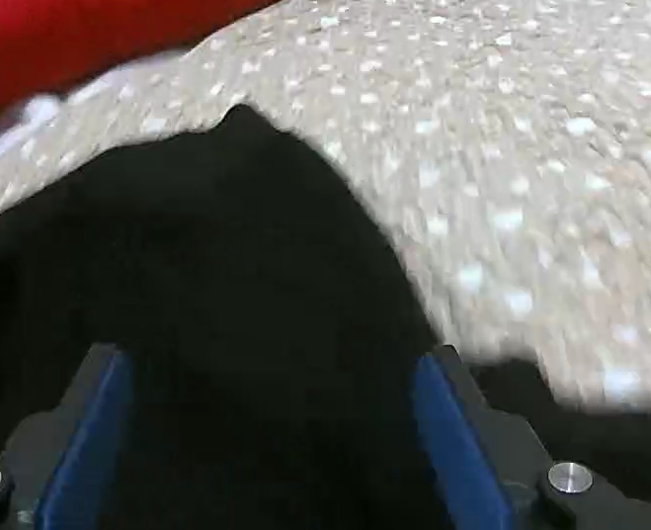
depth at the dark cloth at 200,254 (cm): 27.3
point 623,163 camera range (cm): 30.4
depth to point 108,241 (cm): 28.2
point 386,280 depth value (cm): 25.9
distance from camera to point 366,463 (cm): 20.3
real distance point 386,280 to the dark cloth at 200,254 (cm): 8.5
